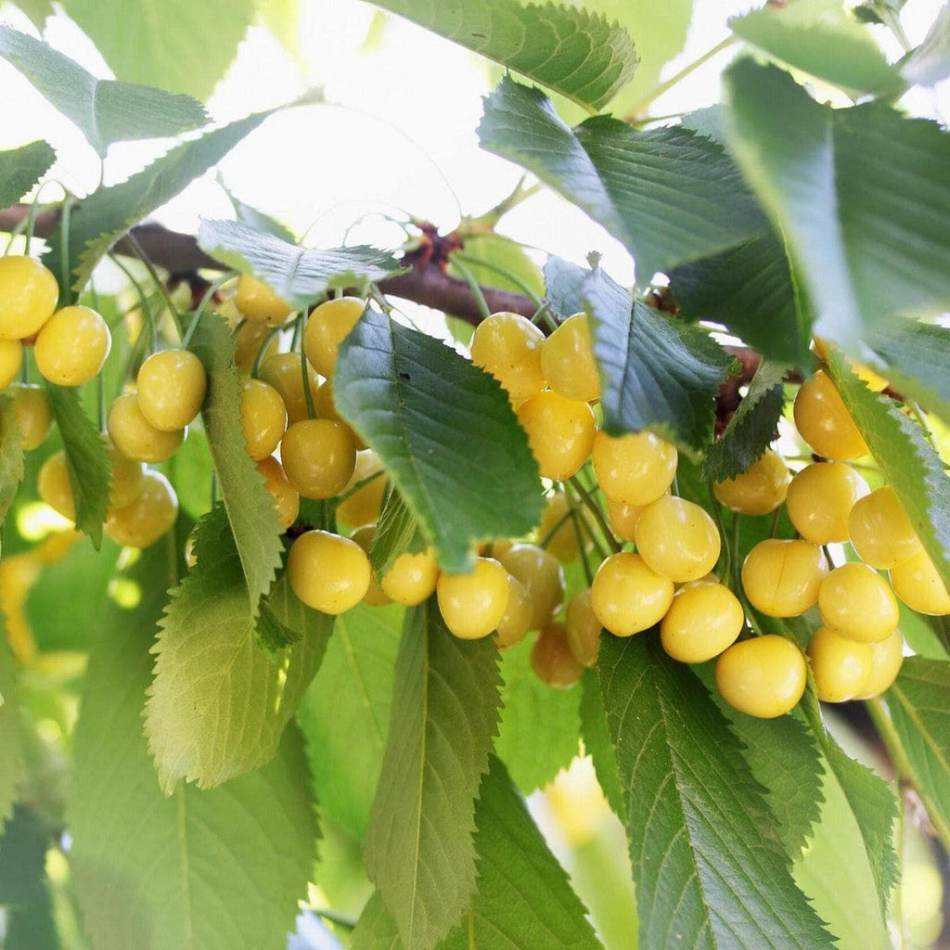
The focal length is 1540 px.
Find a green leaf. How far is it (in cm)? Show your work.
Location: (237, 461)
Edge pixels: (205, 313), (256, 609)
Size in pixels = sqrt((256 - 205)^2 + (609 - 313)^2) = 300 px
Physical size: about 6.8 cm
Distance from the camera = focal length * physical size / size in pixels = 1540 * 6.8 / 300 = 34.9 cm
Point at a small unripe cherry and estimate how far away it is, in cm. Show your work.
Location: (510, 353)
Edge pixels: (491, 314), (532, 395)
Size in pixels = sqrt((532 - 491)^2 + (395 - 314)^2) = 91 px
Physical size: about 2.2 cm
Distance from the camera = focal length * physical size / size in pixels = 1540 * 2.2 / 91 = 37.2 cm
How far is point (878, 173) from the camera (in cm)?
28.8
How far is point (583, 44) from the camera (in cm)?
37.5
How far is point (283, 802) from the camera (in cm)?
47.0
